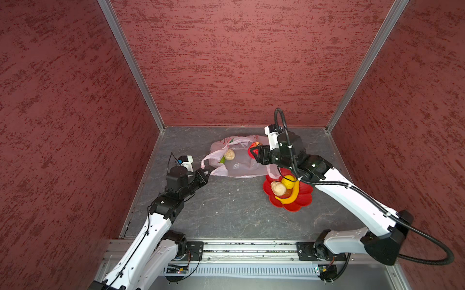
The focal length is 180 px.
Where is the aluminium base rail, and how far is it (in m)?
(213, 251), 0.768 m
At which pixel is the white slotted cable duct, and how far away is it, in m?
(311, 269), 0.723 m
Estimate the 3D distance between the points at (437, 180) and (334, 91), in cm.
64.6
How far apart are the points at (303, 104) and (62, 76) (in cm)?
113.0
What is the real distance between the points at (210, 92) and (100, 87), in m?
0.53
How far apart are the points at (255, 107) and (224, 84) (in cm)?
24.9
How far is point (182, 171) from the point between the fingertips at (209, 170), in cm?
20.2
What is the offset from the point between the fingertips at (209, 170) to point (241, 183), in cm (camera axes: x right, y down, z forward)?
14.4, 10.0, 18.6
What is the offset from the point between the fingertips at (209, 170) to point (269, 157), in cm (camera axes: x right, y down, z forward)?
23.9, -7.0, -15.3
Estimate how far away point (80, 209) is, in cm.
62.5
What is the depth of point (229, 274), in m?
0.71
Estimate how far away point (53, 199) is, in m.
0.54
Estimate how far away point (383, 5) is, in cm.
73.5
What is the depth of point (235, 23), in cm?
77.0
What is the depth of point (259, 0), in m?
0.71
